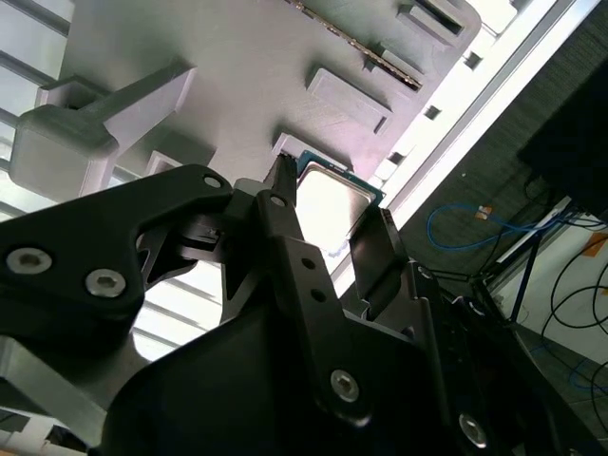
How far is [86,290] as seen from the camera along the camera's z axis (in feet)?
0.204

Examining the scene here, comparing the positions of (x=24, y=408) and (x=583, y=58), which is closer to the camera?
(x=24, y=408)

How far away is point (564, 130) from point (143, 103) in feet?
3.980

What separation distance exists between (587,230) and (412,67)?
1.238m

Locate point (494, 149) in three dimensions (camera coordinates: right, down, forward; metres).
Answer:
(0.593, -0.237, 1.160)

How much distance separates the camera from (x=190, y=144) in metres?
0.265

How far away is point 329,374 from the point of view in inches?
2.52

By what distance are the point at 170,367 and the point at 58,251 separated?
29mm

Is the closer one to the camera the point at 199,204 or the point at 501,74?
the point at 199,204

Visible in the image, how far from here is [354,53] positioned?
0.236 metres

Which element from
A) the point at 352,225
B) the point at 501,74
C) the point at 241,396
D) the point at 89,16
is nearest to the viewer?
the point at 241,396

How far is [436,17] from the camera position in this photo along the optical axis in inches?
8.24

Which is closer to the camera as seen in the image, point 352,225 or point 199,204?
point 199,204

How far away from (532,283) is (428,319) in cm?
141.5

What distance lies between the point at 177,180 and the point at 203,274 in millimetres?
251

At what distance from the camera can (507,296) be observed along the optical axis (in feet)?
4.220

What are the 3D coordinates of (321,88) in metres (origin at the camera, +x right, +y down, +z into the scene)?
(0.012, -0.087, 0.239)

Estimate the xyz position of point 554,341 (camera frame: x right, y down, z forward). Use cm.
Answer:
(99.4, 45.8, 147.2)

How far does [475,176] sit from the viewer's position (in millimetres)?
1209

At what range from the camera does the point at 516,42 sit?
0.240 m

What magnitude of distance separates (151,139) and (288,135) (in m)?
0.099

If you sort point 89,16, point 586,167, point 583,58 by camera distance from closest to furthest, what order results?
point 89,16, point 586,167, point 583,58

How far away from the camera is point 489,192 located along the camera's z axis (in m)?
1.238
